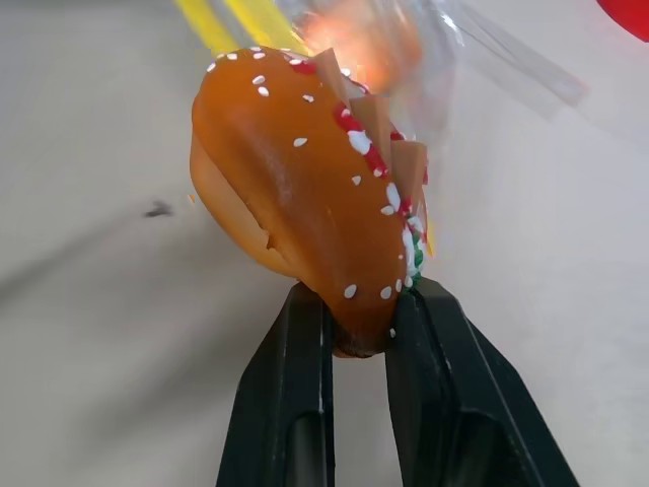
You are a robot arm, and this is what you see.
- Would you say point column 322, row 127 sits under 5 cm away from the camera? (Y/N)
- N
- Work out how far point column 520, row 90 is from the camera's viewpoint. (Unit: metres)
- It's 0.219 m away.
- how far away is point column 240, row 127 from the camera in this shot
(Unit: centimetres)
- Roughly 7.3 cm.
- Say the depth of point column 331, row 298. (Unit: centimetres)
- 7.3 cm.
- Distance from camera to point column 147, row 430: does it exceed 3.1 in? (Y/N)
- Y
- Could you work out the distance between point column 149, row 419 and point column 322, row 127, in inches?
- Looks like 3.3 in.
